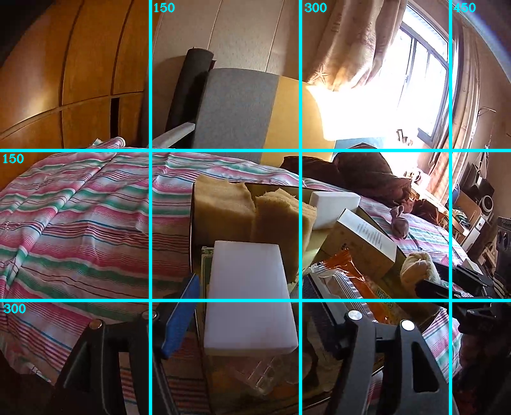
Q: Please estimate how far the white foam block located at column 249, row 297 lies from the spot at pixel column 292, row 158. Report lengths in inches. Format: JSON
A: {"result_in": 26.3}
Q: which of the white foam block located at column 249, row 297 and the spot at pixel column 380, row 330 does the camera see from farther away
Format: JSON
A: {"result": "white foam block located at column 249, row 297"}
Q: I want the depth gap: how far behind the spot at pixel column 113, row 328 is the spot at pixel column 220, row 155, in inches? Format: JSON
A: {"result_in": 35.1}
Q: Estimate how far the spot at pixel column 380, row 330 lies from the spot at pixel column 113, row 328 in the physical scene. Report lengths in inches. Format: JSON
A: {"result_in": 4.6}
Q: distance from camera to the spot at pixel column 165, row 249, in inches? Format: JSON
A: {"result_in": 8.5}
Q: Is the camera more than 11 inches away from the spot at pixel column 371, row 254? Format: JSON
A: {"result": false}
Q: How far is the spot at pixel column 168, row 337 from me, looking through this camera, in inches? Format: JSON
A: {"result_in": 2.5}
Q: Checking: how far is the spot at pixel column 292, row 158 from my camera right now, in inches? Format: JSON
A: {"result_in": 27.4}
